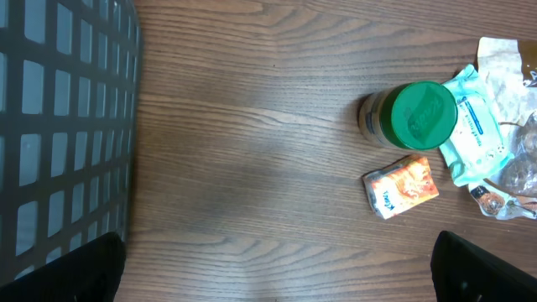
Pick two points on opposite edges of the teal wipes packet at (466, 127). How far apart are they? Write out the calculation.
Actual span ≈ 12.4 cm
Opposite edges: (448, 81), (486, 177)
Apparent span = sqrt((486 - 448)^2 + (177 - 81)^2) = 103 px
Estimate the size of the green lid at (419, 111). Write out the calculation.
Actual span ≈ 5.9 cm
Opposite edges: (419, 82), (419, 149)
Apparent span = 149 - 82 = 67 px
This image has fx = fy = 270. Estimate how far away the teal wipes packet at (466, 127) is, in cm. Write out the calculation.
Distance from the camera = focal length * actual span / apparent span = 270 * 12.4 / 103 = 32.5 cm
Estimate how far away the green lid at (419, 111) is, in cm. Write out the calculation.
Distance from the camera = focal length * actual span / apparent span = 270 * 5.9 / 67 = 23.8 cm
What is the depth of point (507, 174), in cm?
33.8
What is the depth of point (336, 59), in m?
0.33
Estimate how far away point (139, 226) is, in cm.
33.3
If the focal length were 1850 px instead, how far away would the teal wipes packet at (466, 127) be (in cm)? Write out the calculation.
Distance from the camera = focal length * actual span / apparent span = 1850 * 12.4 / 103 = 222.7 cm
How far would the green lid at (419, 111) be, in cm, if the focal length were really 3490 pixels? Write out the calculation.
Distance from the camera = focal length * actual span / apparent span = 3490 * 5.9 / 67 = 307.3 cm
